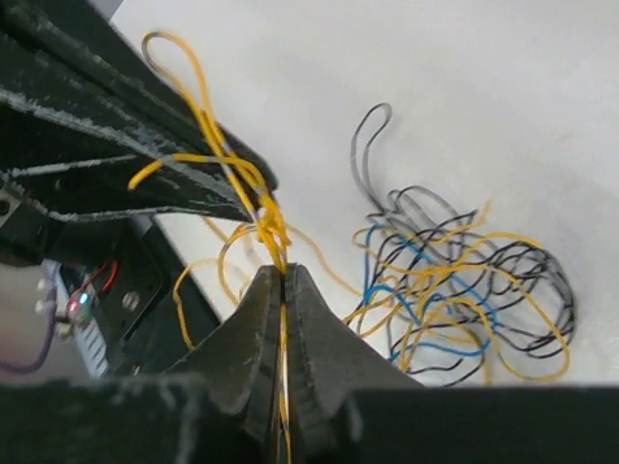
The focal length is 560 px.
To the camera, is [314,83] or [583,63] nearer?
[583,63]

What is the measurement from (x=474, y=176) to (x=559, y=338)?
0.099 m

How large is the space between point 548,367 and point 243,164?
0.199m

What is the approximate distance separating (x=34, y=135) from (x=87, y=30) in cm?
4.1

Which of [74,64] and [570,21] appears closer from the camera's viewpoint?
[74,64]

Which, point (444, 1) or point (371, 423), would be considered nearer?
point (371, 423)

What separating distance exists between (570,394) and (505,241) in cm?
28.4

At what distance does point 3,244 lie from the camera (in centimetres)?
42.5

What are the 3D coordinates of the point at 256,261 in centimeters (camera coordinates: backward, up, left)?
(-40.3, -2.1, 3.8)

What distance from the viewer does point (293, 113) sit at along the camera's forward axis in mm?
419

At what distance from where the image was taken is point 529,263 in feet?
0.959

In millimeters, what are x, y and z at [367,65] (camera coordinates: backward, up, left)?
(-389, 117, -40)

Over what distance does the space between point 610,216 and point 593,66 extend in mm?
84

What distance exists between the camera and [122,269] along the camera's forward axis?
0.481m

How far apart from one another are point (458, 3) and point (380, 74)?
6.6 centimetres

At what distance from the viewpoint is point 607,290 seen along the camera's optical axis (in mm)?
269

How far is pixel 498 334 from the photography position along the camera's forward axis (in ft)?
0.959

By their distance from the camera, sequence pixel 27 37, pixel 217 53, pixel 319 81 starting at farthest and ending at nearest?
pixel 217 53 → pixel 319 81 → pixel 27 37

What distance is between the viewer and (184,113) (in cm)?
15.2

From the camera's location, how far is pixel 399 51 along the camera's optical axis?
377 mm

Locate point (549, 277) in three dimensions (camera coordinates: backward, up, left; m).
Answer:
(-0.285, -0.022, -0.119)

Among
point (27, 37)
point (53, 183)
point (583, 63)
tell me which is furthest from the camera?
point (583, 63)

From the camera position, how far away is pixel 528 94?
317 mm
